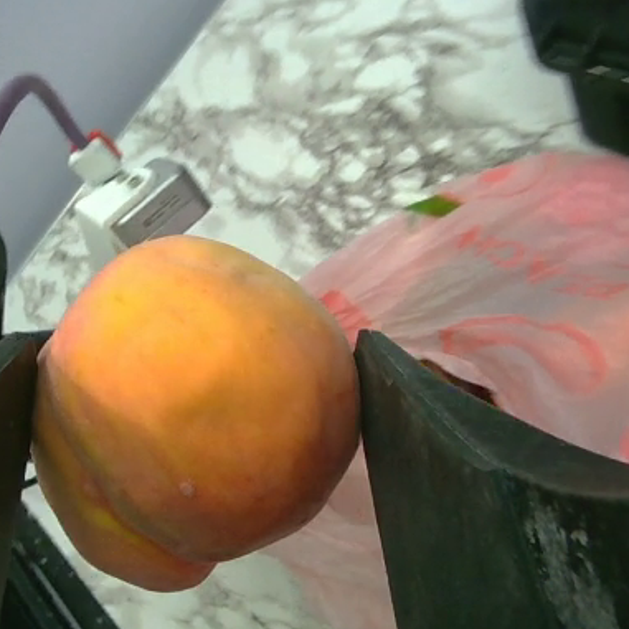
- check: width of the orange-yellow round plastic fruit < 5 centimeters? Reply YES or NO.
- NO
